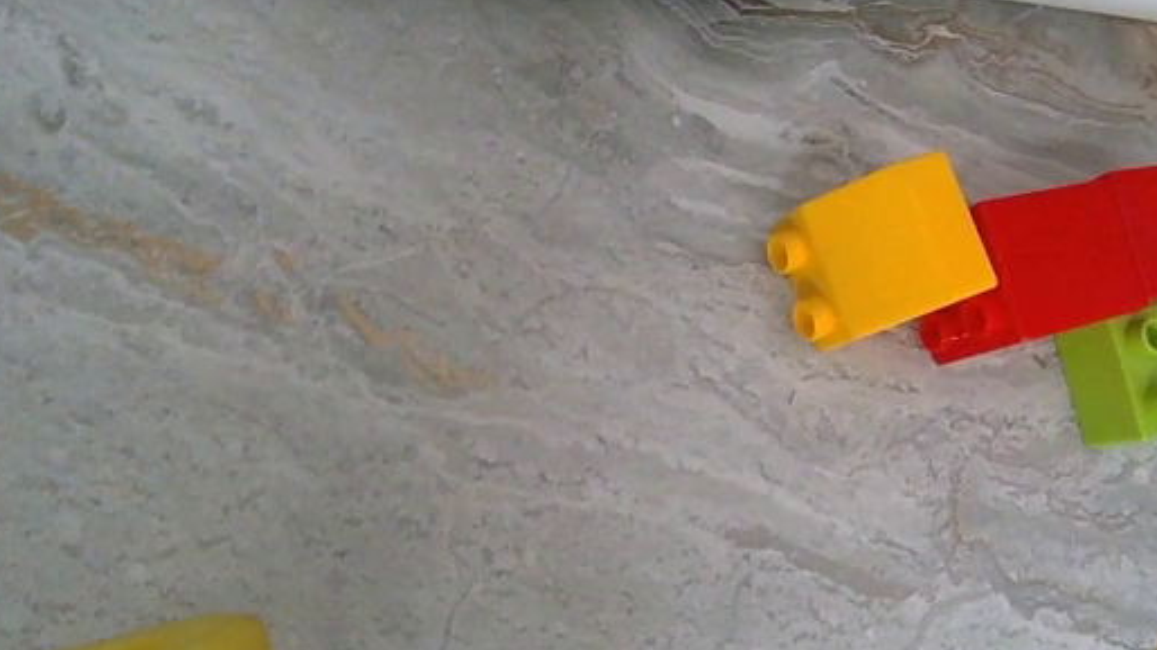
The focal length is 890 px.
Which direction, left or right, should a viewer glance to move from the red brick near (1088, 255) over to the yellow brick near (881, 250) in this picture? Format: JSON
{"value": "left"}
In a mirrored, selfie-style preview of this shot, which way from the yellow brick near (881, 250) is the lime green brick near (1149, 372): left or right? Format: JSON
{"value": "left"}
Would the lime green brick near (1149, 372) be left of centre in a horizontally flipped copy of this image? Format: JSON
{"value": "yes"}
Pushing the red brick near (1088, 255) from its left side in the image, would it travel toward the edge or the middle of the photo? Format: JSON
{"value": "the edge"}
